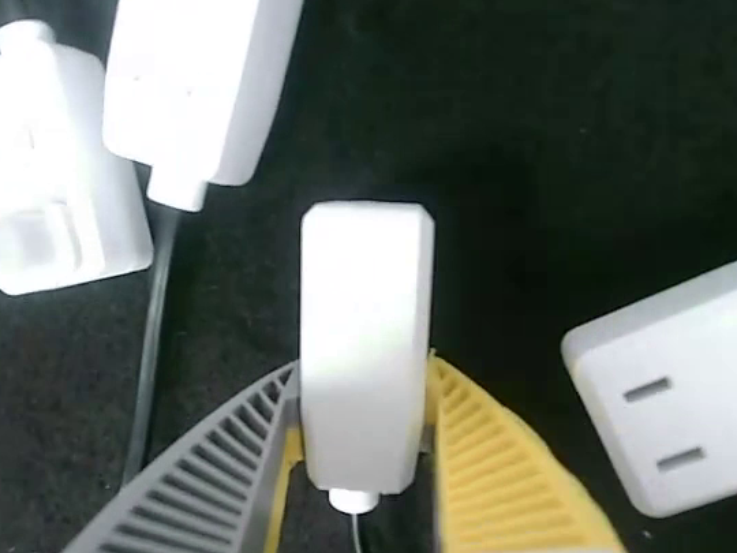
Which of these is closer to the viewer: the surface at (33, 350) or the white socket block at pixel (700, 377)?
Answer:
The white socket block at pixel (700, 377)
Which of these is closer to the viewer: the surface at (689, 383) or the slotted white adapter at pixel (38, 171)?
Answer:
The surface at (689, 383)
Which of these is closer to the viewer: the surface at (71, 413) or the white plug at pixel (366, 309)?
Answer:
The white plug at pixel (366, 309)
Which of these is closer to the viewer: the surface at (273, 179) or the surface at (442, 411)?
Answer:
The surface at (442, 411)
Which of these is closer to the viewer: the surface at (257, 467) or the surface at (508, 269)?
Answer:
The surface at (257, 467)
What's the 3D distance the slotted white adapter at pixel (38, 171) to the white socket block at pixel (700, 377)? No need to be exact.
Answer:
0.12 meters
